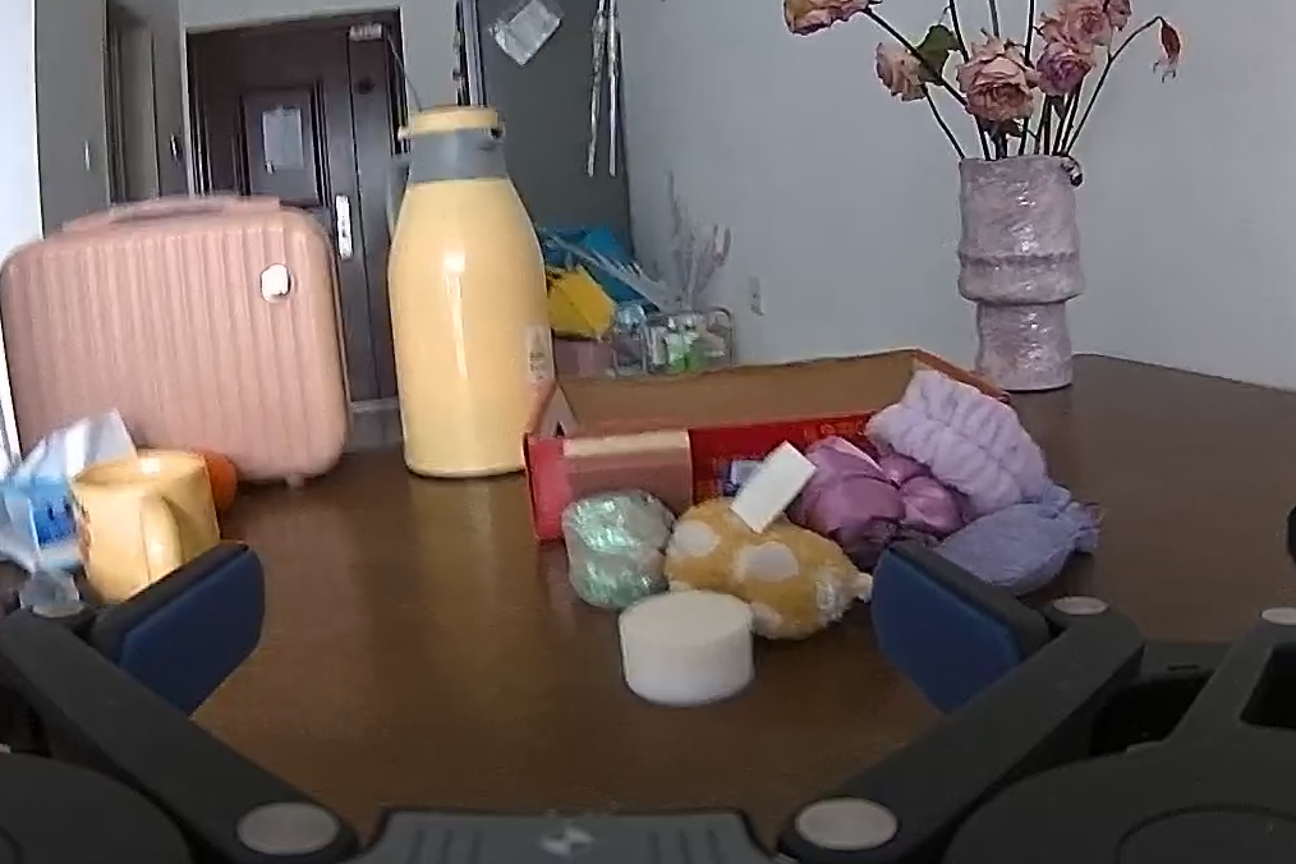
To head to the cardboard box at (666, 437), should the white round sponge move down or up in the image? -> Up.
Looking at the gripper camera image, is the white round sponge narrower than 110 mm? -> Yes.
